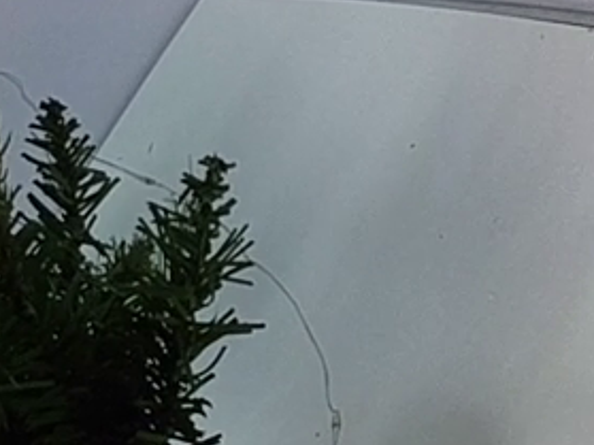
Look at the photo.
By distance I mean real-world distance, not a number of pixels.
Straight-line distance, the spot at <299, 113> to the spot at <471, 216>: 20 centimeters.
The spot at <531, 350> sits 38 centimeters from the camera.
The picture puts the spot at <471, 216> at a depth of 45 centimeters.
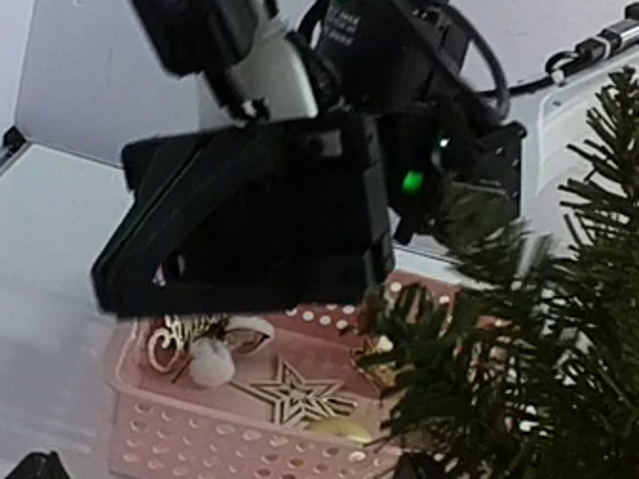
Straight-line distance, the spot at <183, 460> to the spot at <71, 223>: 31 centimeters.
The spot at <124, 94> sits 70 centimeters from the camera.
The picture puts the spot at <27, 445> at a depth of 35 centimeters.
